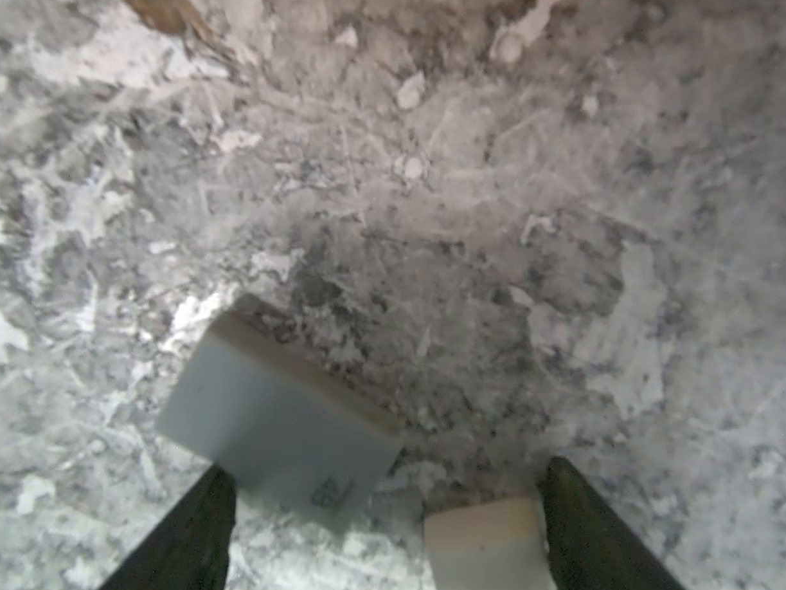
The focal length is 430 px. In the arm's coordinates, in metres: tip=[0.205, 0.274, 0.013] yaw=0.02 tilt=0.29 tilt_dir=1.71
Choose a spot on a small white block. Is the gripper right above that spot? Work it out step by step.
Small white block: pixel (488, 562)
Going straight down, the gripper lands at: (393, 479)
Error right in the image ≈ 0.020 m
Error up in the image ≈ -0.010 m
Image right, in the arm's axes = (cos(yaw), sin(yaw)) = (cos(0.02), sin(0.02)) = (1.000, 0.020)
Image up, in the arm's axes = (-sin(yaw), cos(yaw)) = (-0.020, 1.000)
Move = error right * image right + error up * image up = 0.020 * (1.000, 0.020) + (-0.010) * (-0.020, 1.000) = (0.020, -0.010) m
Target = tip + move = (0.205, 0.274) + (0.020, -0.010) = (0.225, 0.264) m
Distance to move = sqrt(0.020^2 + (-0.010)^2) = 0.022 m
Lined up (within 0.02 m)? 0.022 >= 0.02, so no
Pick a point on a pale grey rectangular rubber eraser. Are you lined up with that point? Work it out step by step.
Pale grey rectangular rubber eraser: pixel (276, 423)
Going straight down, the gripper lands at: (393, 479)
Error right in the image ≈ -0.024 m
Error up in the image ≈ 0.019 m
Image right, in the arm's axes = (cos(yaw), sin(yaw)) = (cos(0.02), sin(0.02)) = (1.000, 0.020)
Image up, in the arm's axes = (-sin(yaw), cos(yaw)) = (-0.020, 1.000)
Move = error right * image right + error up * image up = -0.024 * (1.000, 0.020) + 0.019 * (-0.020, 1.000) = (-0.024, 0.019) m
Target = tip + move = (0.205, 0.274) + (-0.024, 0.019) = (0.181, 0.293) m
Distance to move = sqrt((-0.024)^2 + 0.019^2) = 0.031 m
Lined up (within 0.02 m)? 0.031 >= 0.02, so no
